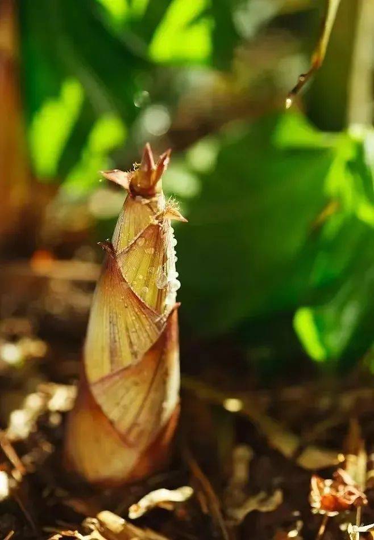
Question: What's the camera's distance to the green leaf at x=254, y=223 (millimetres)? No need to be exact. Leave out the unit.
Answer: 398

